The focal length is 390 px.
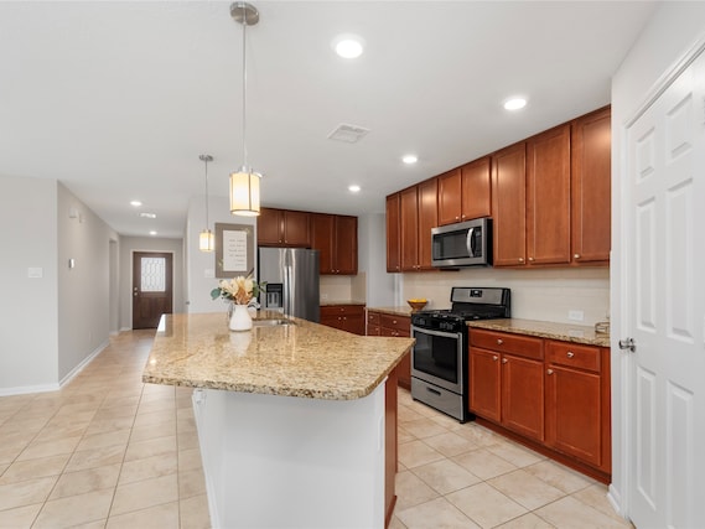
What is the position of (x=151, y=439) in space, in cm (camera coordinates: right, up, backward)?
(-149, -130, -298)

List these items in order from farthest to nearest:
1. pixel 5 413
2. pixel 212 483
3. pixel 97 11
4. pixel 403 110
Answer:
pixel 5 413 > pixel 403 110 > pixel 212 483 > pixel 97 11

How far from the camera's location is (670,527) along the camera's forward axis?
4.76 ft

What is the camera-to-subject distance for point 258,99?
237 centimetres

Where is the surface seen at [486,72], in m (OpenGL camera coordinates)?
(0.71, 1.01, -2.04)

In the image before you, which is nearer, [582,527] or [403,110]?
[582,527]

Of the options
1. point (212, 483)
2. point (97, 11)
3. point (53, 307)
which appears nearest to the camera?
point (97, 11)

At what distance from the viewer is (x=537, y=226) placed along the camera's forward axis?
9.51ft

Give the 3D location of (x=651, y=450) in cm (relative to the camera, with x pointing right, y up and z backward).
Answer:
(126, -79, -161)

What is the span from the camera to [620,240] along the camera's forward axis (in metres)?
1.91

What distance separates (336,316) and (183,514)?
3.81 metres

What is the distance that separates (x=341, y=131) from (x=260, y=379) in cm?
213

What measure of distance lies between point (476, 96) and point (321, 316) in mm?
3958

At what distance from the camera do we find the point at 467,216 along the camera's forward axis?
11.8ft

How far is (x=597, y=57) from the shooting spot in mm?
1891

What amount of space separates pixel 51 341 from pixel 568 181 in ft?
16.9

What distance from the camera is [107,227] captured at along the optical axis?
287 inches

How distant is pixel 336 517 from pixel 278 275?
13.3 ft

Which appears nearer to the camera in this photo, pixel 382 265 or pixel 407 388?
pixel 407 388

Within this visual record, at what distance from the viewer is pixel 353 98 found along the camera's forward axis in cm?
235

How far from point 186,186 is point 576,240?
13.0 ft

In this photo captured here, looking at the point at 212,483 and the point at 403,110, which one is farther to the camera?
the point at 403,110

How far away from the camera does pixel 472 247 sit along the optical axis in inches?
135
